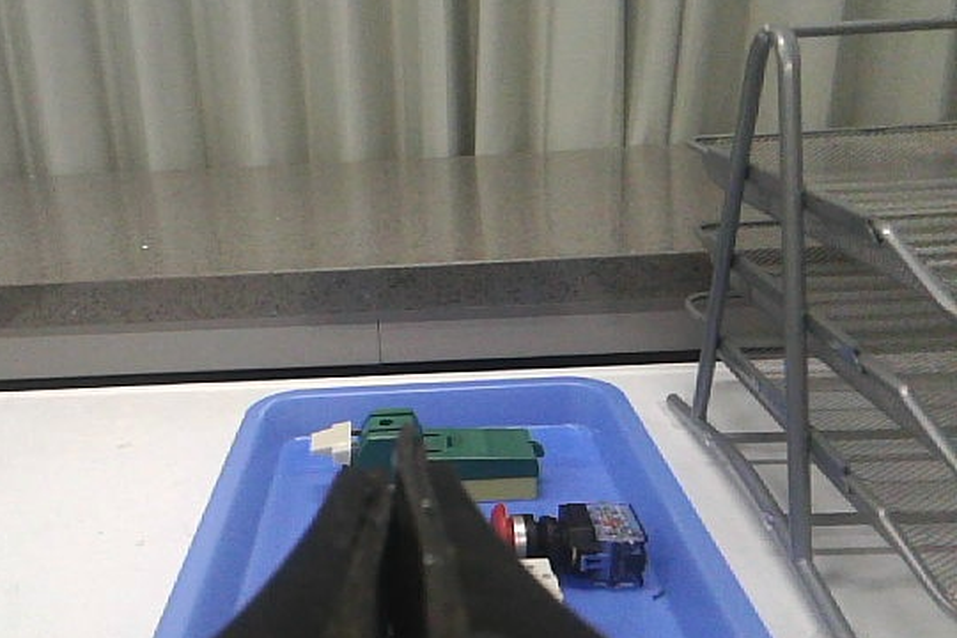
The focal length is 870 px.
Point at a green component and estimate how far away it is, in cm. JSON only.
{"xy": [493, 459], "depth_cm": 51.9}
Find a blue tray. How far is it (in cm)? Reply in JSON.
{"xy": [692, 626], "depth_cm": 39.9}
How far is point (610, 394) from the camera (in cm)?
60.0
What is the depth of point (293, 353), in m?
0.742
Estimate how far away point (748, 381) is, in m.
0.518
